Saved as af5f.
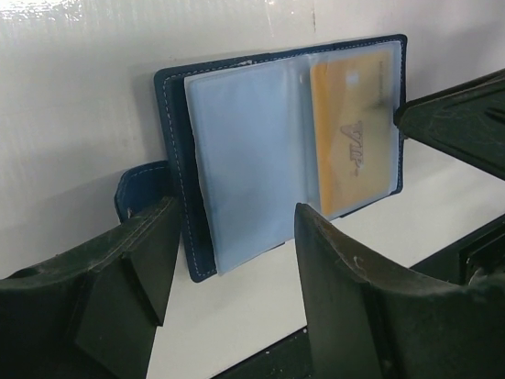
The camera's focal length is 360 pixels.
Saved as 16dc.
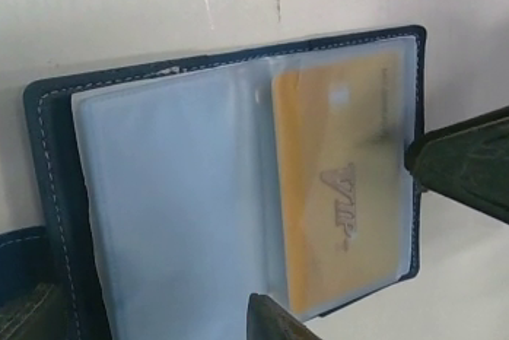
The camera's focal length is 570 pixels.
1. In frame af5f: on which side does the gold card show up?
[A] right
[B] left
[A] right
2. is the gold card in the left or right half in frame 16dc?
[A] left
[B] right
[B] right
